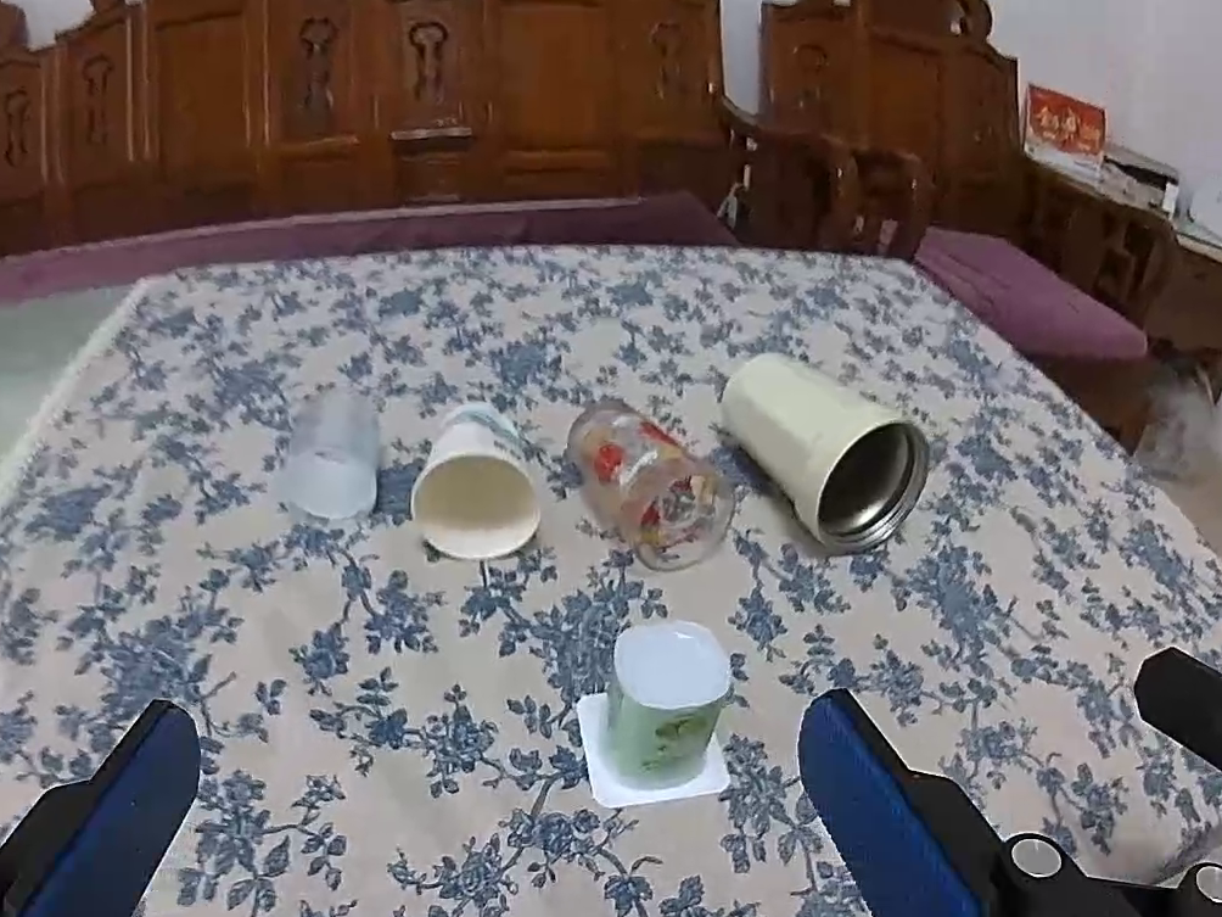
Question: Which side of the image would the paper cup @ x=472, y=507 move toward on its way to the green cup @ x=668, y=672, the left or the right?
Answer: right

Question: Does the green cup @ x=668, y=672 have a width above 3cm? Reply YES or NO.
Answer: YES

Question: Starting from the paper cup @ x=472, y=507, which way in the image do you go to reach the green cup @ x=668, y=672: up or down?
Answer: down

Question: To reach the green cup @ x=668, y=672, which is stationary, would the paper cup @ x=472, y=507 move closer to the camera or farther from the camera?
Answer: closer

